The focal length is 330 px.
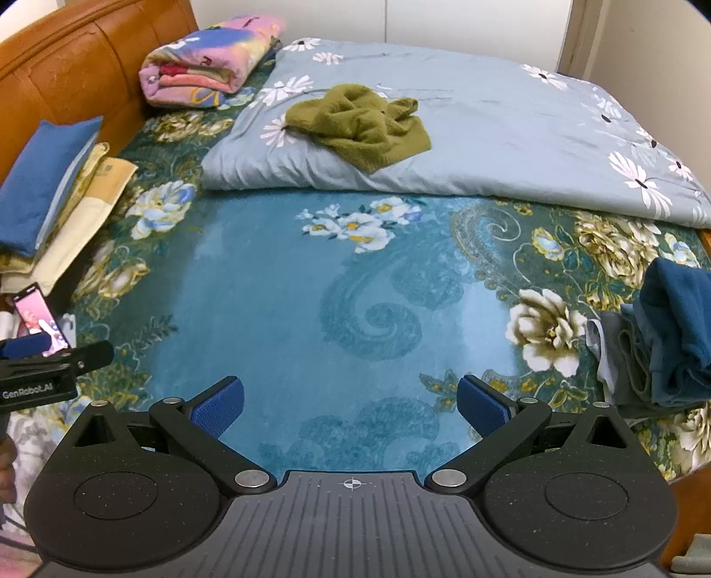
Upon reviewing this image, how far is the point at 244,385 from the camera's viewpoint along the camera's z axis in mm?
461

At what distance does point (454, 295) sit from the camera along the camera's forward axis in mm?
527

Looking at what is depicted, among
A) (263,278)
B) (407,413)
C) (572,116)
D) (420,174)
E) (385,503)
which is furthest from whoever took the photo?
(572,116)

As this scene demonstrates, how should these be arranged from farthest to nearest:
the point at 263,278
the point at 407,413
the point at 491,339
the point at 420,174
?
1. the point at 420,174
2. the point at 263,278
3. the point at 491,339
4. the point at 407,413

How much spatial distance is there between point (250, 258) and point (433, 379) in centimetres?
38.0

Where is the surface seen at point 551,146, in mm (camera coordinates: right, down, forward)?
(522, -414, 685)

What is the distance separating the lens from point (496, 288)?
1.738 feet

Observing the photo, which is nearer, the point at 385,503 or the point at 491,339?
the point at 385,503

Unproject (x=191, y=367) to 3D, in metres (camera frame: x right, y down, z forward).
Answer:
(-0.251, 0.099, 0.476)

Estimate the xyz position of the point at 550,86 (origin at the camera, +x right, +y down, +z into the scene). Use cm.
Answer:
(82.2, -90.0, 97.5)

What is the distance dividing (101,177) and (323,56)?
3.163ft

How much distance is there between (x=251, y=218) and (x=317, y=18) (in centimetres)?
149.8

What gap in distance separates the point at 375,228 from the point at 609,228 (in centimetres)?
56.5

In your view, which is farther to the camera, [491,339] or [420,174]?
[420,174]

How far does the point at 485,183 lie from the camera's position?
0.624m

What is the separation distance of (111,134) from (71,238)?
21.90 inches

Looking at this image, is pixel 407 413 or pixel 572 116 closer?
pixel 407 413

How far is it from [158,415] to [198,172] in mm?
839

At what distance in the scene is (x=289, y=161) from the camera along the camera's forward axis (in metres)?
0.636

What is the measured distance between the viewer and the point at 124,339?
1.658 feet

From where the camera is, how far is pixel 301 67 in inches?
39.59

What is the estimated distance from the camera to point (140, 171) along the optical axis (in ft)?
2.535

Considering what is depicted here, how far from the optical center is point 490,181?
24.46 inches
